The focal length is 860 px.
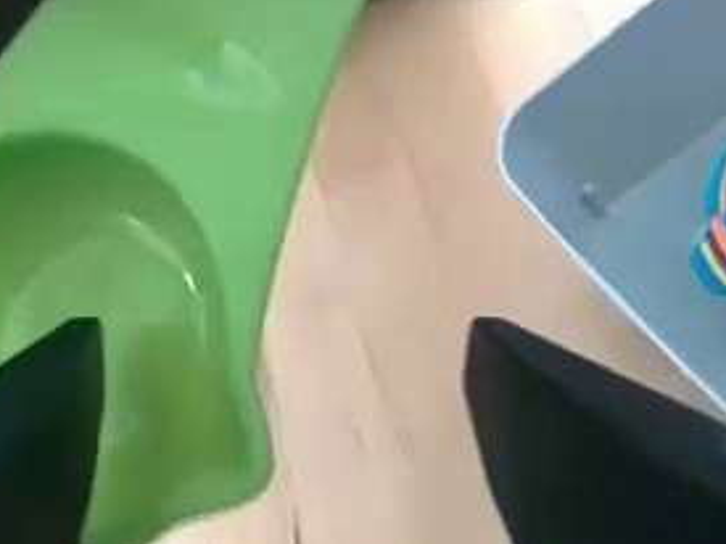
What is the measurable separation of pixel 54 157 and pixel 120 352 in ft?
0.083

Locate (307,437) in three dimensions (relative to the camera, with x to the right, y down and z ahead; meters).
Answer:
(-0.026, 0.071, 0.378)

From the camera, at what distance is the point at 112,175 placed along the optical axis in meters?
0.095

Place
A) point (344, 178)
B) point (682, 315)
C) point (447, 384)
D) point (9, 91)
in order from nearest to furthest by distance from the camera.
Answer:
point (9, 91), point (682, 315), point (447, 384), point (344, 178)

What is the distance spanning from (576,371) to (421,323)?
0.929 feet

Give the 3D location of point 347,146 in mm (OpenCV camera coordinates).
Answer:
(-9, -63, 434)

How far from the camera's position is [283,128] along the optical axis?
9.4cm

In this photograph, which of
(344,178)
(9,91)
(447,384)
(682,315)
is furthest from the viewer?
(344,178)

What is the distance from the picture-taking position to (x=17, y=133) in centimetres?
9.0

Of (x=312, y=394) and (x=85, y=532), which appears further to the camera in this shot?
(x=312, y=394)

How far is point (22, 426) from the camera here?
0.232ft

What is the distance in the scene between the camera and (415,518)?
344 millimetres

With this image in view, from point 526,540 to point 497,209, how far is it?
0.942 ft

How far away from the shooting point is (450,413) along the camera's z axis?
0.355 meters

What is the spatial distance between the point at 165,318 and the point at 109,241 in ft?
0.039

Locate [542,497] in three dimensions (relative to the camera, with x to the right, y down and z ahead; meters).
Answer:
(0.018, 0.024, 0.097)

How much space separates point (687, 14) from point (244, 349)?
0.850ft

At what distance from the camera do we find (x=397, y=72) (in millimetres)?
437

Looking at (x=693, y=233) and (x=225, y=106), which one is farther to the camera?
(x=693, y=233)

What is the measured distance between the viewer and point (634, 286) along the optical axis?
341mm

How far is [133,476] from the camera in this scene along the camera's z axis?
0.098 meters

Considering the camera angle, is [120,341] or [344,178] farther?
[344,178]
